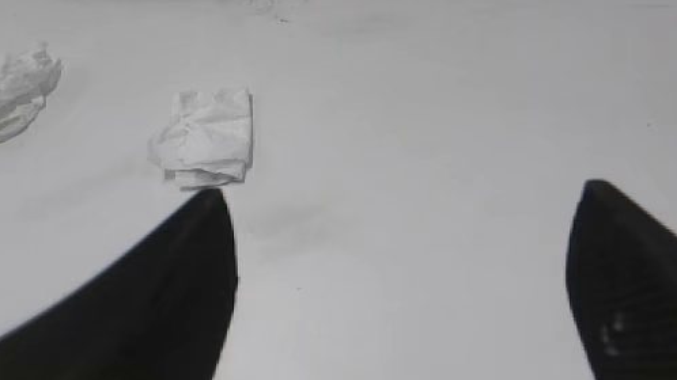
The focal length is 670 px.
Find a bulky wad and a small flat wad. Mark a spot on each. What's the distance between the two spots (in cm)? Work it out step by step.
Bulky wad: at (11, 91), depth: about 40.3 cm
Small flat wad: at (205, 136), depth: about 38.4 cm
Difference across the image: about 12.4 cm
Depth difference = 40.3 - 38.4 = 1.9 cm
Distance = sqrt(difference across the image^2 + depth difference^2) = sqrt(12.4^2 + 1.9^2) = 12.5 cm
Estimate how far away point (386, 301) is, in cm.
32.2
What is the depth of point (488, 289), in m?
0.32
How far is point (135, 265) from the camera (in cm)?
8.9
